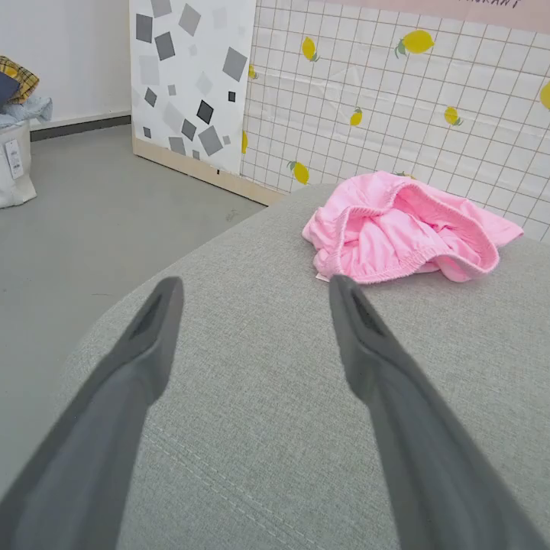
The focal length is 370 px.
- How long is it, the garment?
- 232 mm
- Depth of the garment from the viewer?
- 363 mm
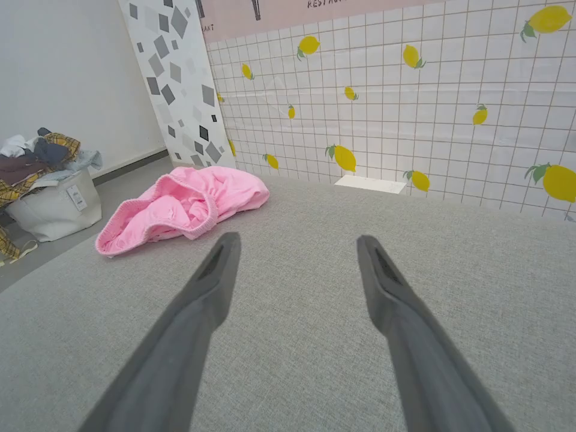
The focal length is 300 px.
- Depth of the garment from the viewer?
- 418 mm
